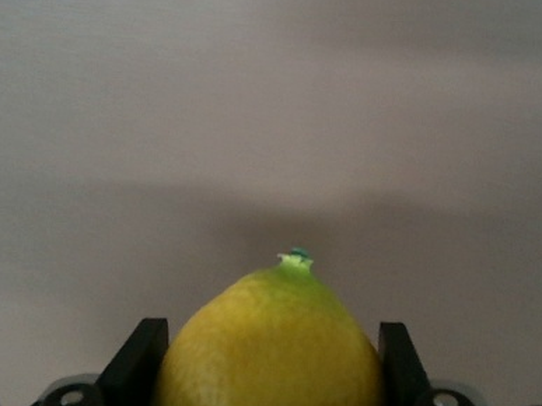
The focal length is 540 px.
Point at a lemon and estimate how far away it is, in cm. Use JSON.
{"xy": [269, 387], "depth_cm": 11.6}
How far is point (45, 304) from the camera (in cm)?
22.0
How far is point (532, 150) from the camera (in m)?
0.190
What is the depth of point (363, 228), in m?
0.202
